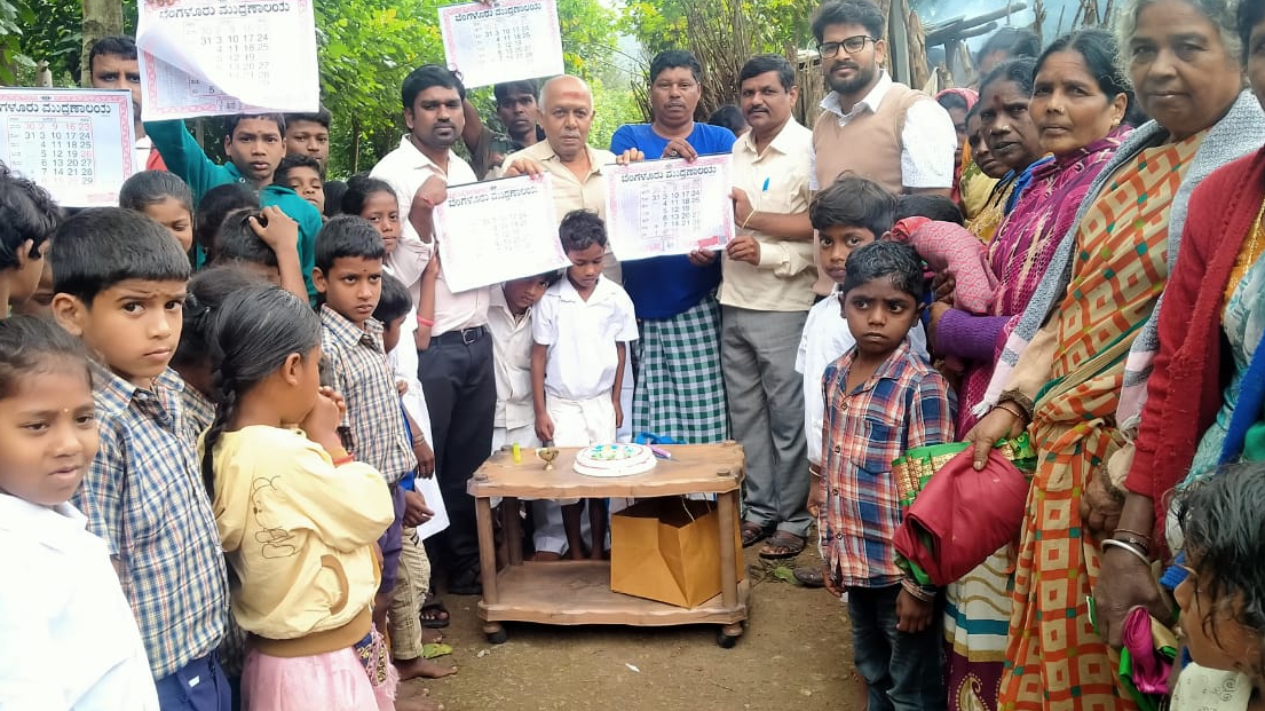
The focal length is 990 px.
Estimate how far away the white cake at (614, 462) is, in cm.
401.6
